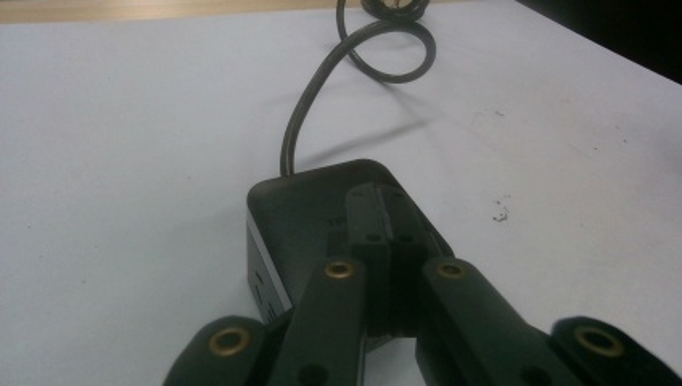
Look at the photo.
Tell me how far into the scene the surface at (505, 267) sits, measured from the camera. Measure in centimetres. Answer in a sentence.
By my estimate, the surface at (505, 267) is 19.2 centimeters from the camera.

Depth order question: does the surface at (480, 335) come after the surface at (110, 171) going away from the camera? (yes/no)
No.

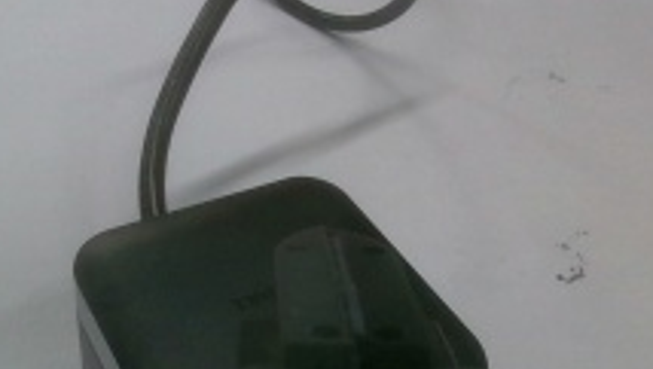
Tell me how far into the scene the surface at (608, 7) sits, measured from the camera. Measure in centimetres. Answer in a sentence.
By my estimate, the surface at (608, 7) is 39.7 centimeters from the camera.

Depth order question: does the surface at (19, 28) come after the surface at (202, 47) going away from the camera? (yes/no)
Yes.

